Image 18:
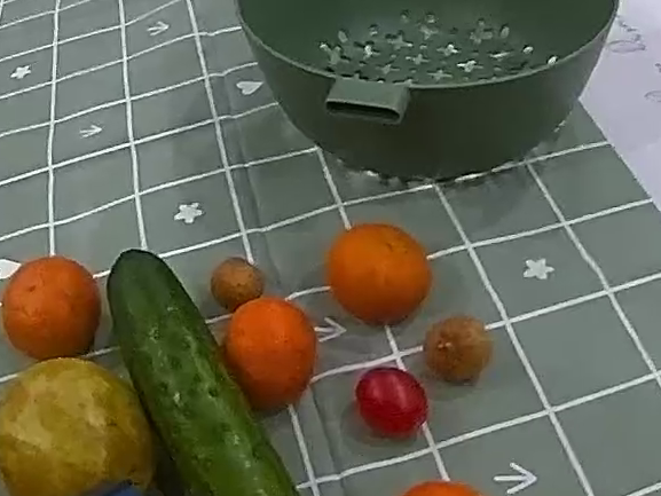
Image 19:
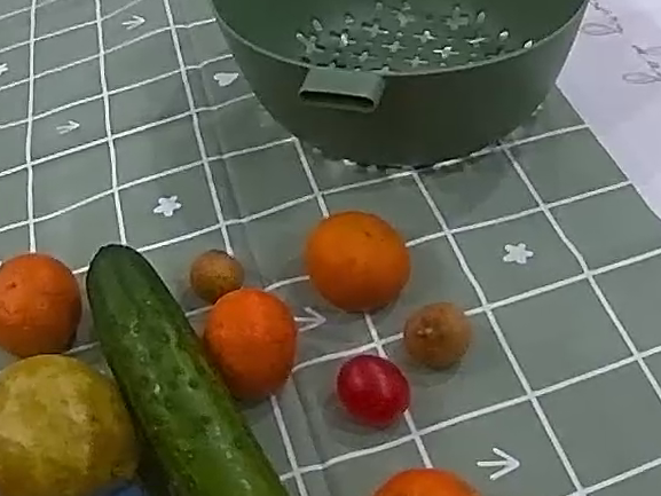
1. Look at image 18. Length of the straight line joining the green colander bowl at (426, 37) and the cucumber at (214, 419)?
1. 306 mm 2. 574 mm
1
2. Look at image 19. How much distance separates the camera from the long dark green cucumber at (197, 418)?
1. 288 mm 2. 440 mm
1
